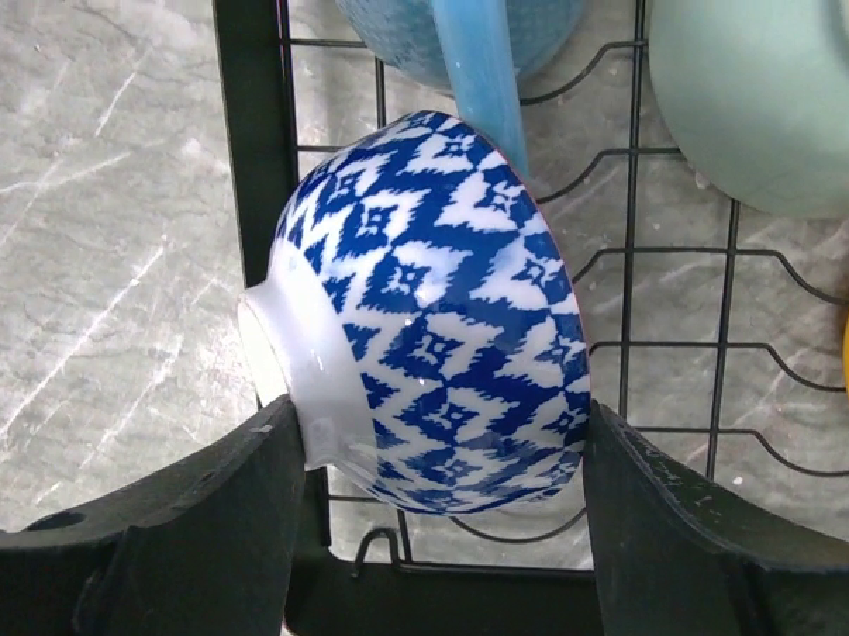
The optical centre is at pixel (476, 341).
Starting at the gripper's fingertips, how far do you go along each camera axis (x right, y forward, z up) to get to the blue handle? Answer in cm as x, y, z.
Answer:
(0.7, -1.6, 7.5)
